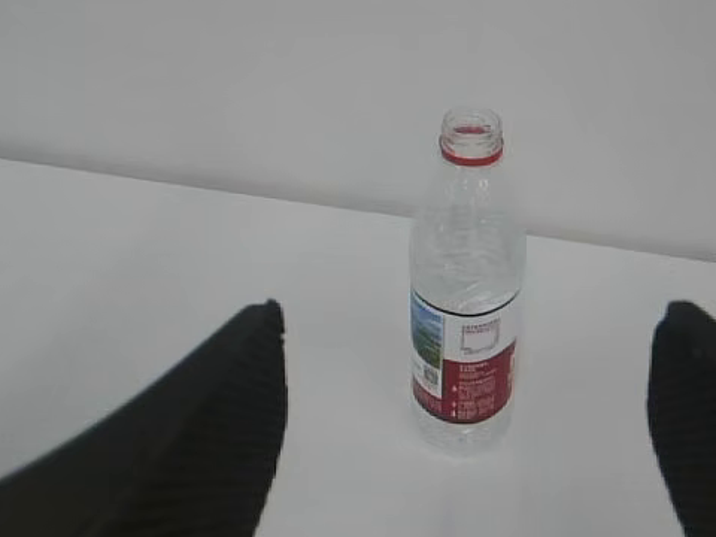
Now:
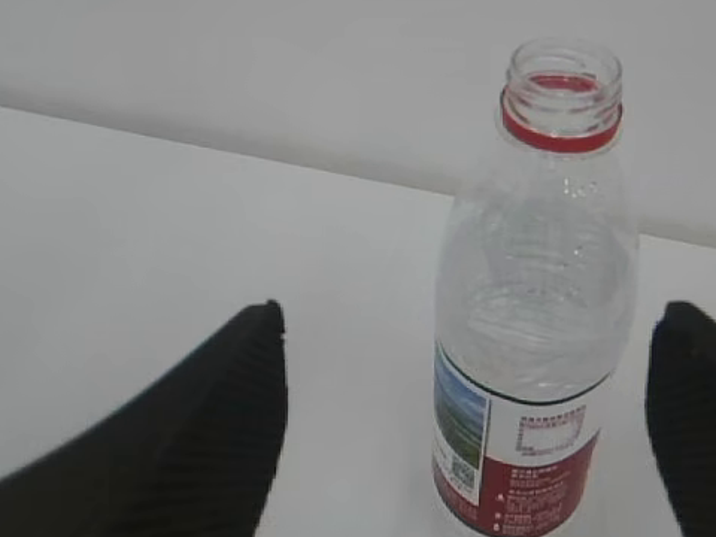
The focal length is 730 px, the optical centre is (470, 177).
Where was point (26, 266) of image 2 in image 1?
[103, 281]
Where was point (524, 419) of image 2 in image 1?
[463, 327]
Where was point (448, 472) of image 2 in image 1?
[421, 379]
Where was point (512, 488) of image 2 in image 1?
[461, 380]
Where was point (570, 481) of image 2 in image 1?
[497, 376]
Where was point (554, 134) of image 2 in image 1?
[468, 157]
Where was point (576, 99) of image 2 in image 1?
[478, 138]
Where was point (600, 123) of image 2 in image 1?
[491, 150]
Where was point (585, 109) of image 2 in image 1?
[483, 143]
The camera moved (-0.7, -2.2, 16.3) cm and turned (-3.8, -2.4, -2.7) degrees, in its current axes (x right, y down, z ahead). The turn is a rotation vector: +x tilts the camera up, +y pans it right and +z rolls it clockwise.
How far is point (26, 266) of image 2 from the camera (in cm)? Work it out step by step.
In image 1: (103, 281)
Lens distortion: small
With the camera's turn undone = (103, 281) rotated by (3.8, 2.4, 2.7) degrees = (139, 214)
Shift in x = 139 - 26 = 113 px
Pixels from centre = 139 - 470 = -331 px
Depth = (focal length * move right - pixels from centre * move ahead) / shift = (730 * (-0.7) - (-331) * 16.3) / 113 = (-511 - (-5395.3)) / 113 = 4884.3 / 113 = 43.2 cm
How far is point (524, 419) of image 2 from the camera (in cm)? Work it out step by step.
In image 1: (463, 327)
Lens distortion: small
With the camera's turn undone = (463, 327) rotated by (3.8, 2.4, 2.7) degrees = (488, 277)
Shift in y = 277 - 419 = -142 px
Pixels from centre = 277 - 177 = 100 px
Depth = (focal length * move down - pixels from centre * move ahead) / shift = (730 * (-2.2) - 100 * 16.3) / (-142) = (-1606 - 1630) / (-142) = -3236 / (-142) = 22.8 cm
